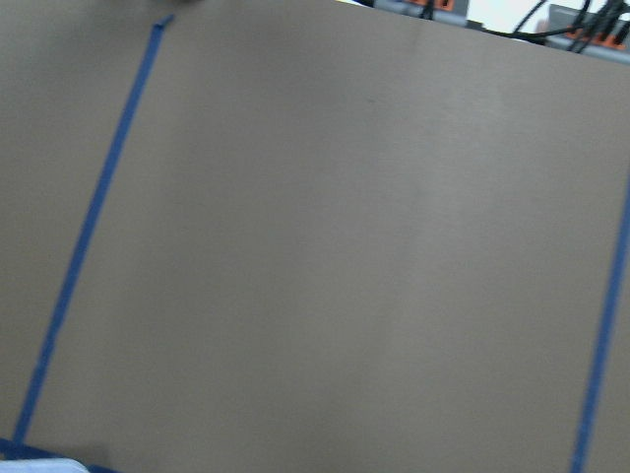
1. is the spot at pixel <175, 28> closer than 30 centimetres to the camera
No
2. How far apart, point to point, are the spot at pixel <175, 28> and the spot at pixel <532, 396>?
39.0 centimetres
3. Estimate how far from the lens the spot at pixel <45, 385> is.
32.0 centimetres
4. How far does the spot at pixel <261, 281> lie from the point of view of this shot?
33.4 centimetres
